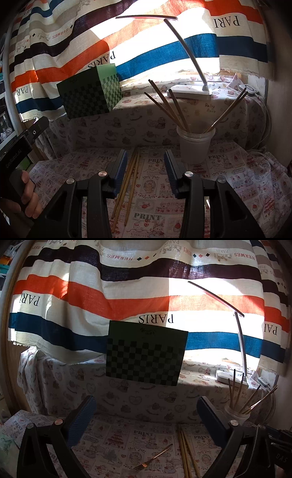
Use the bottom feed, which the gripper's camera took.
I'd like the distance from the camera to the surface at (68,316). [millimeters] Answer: 274
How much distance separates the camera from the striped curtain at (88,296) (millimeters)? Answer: 262
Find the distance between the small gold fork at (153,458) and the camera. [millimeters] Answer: 197
